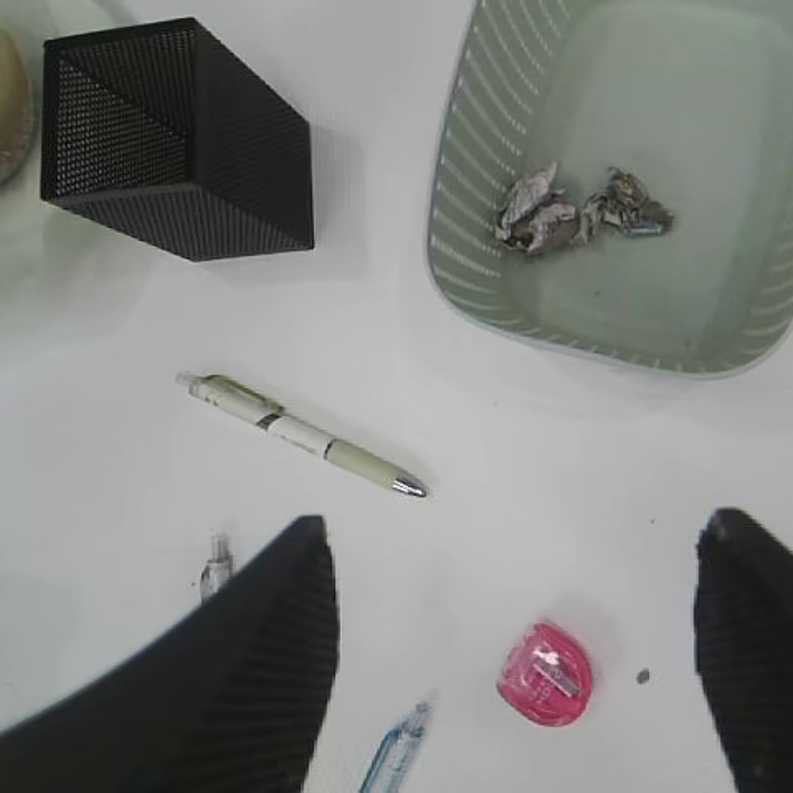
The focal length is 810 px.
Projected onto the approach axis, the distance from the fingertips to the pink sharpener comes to 177 mm.
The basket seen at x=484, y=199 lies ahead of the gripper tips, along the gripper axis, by 282 mm.
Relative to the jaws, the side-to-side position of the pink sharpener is 19 mm right.
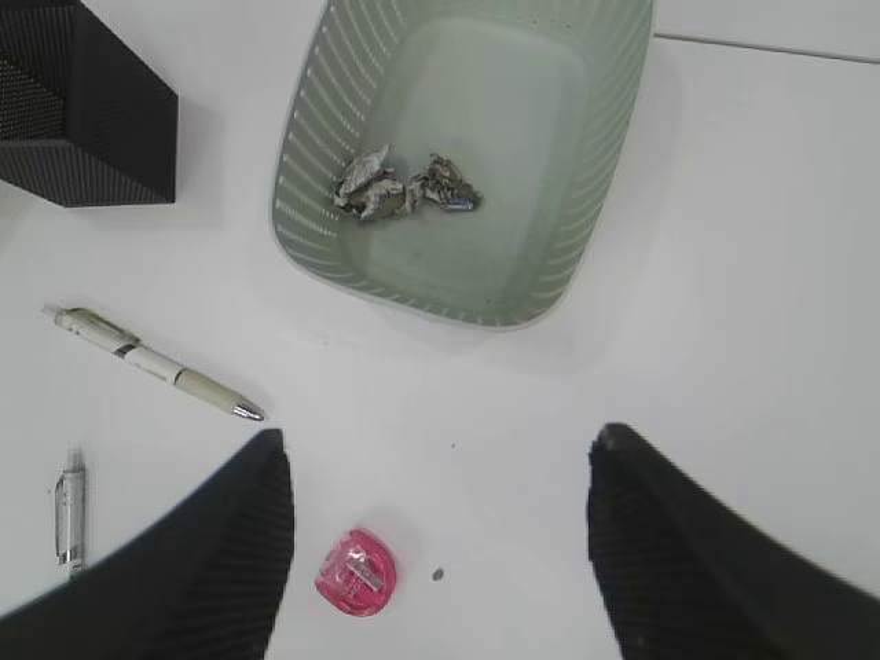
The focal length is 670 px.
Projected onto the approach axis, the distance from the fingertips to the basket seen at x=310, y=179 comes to 258 mm.
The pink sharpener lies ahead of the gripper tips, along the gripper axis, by 173 mm.
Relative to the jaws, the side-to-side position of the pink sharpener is 39 mm left.
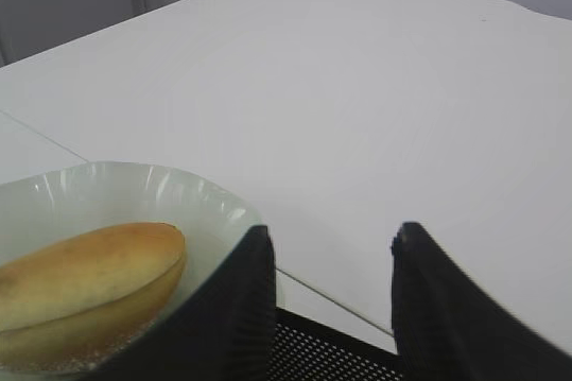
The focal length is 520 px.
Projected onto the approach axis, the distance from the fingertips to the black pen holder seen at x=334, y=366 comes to 44 mm.
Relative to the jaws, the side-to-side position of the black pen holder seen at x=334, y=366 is 2 mm right.
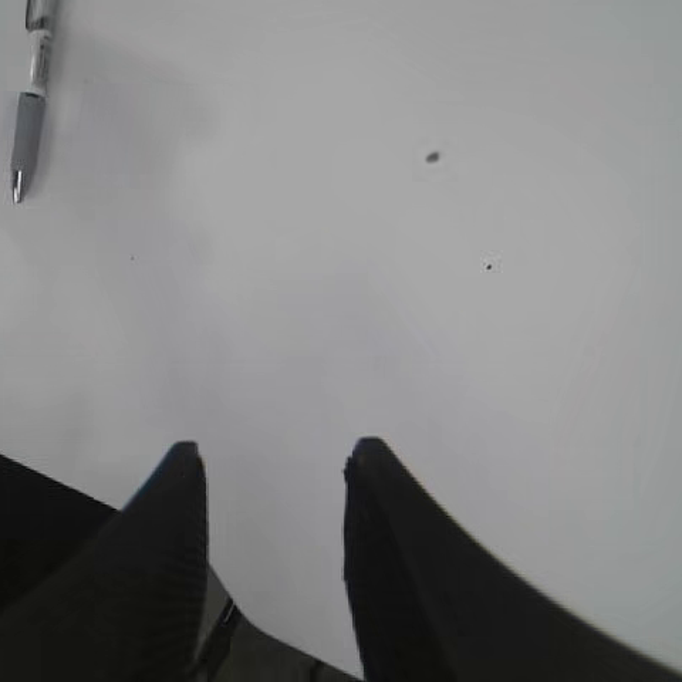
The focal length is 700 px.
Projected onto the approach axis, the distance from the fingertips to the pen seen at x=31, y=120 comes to 271 mm.
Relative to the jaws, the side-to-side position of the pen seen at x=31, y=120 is 117 mm left.
